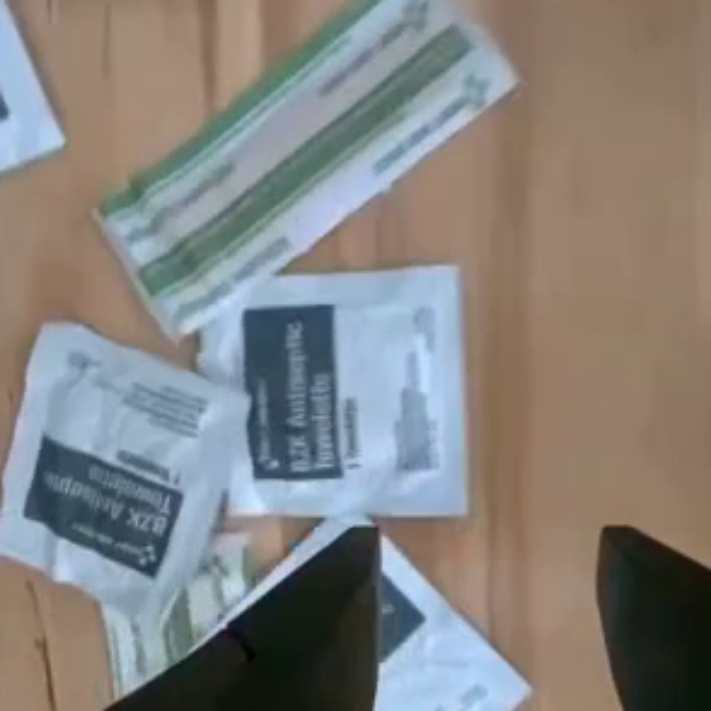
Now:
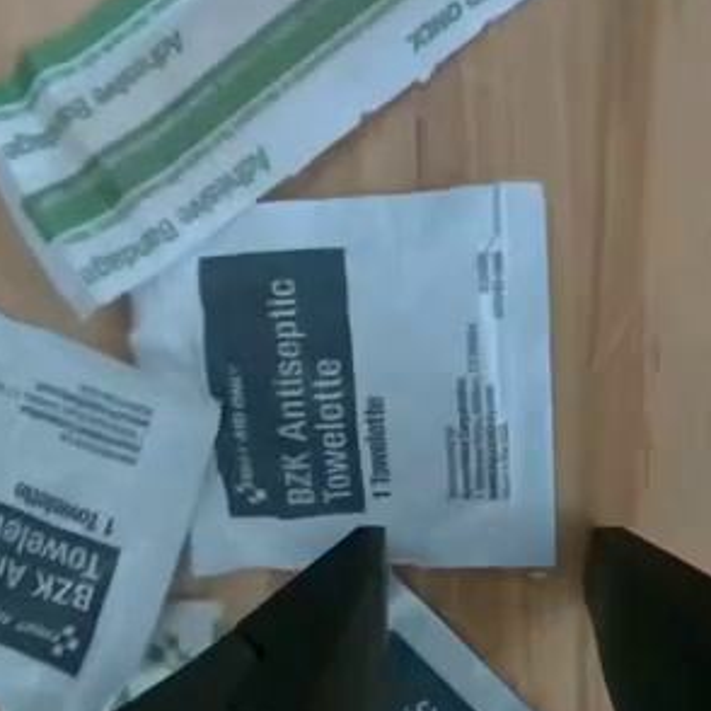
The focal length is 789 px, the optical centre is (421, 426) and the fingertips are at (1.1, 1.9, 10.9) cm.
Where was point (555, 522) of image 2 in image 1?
[468, 485]
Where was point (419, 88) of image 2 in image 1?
[379, 197]
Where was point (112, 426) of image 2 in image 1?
[182, 413]
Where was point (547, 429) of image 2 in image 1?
[462, 423]
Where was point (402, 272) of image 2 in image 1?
[370, 321]
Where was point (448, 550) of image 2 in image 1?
[398, 503]
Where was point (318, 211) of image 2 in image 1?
[319, 281]
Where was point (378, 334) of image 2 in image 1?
[353, 360]
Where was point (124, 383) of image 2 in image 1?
[192, 385]
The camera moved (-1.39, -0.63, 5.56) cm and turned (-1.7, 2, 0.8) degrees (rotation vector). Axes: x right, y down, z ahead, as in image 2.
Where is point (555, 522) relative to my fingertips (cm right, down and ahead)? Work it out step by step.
Match in image 1: (468, 485)
Lens distortion: small
With the camera's turn undone = (468, 485) rotated by (1.7, -2, -0.8) degrees = (441, 461)
Disparity in x = 441 - 555 = -114 px
Pixels from centre = 441 - 421 = 20 px
Depth = (focal length × move right - pixels from centre × move ahead) / disparity = (789 × (-1.39) - 20 × 5.56) / (-114) = (-1096.71 - 111.2) / (-114) = -1207.91 / (-114) = 10.6 cm
Right of the camera = (x - centre x) × depth / focal length = (555 - 421) × 10.6 / 789 = 1.8 cm
Down from the camera = (y - centre y) × depth / focal length = (522 - 426) × 10.6 / 789 = 1.3 cm
Offset = (right, down, depth) - fingertips = (1.8, 1.3, 10.6) - (1.1, 1.9, 10.9) = (0.7, -0.6, -0.3) cm
Would closing now pinch that exact spot? yes
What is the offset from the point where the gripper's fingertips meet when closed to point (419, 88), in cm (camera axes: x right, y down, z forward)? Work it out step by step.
Match in image 1: (379, 197)
Lens distortion: small
With the camera's turn undone = (379, 197) rotated by (1.7, -2, -0.8) degrees = (347, 172)
Disparity in y = 172 - 88 = 84 px
Pixels from centre = 172 - 426 = -254 px
Depth = (focal length × move down - pixels from centre × move ahead) / disparity = (789 × (-0.63) - (-254) × 5.56) / 84 = (-497.07 - (-1412.24)) / 84 = 915.17 / 84 = 10.9 cm
Right of the camera = (x - centre x) × depth / focal length = (419 - 421) × 10.9 / 789 = 0.0 cm
Down from the camera = (y - centre y) × depth / focal length = (88 - 426) × 10.9 / 789 = -4.7 cm
Offset = (right, down, depth) - fingertips = (0.0, -4.7, 10.9) - (1.1, 1.9, 10.9) = (-1.1, -6.6, 0.0) cm
Would closing now pinch that exact spot? no
